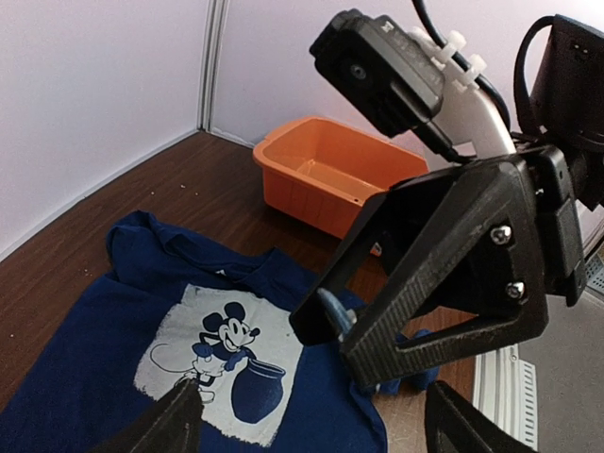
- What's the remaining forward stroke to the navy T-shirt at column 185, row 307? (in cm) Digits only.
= 23.0
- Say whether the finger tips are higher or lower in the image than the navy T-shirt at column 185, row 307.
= Lower
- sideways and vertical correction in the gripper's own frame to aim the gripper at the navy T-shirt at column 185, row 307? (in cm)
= left 15.6 and down 14.3
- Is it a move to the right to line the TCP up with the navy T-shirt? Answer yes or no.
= No
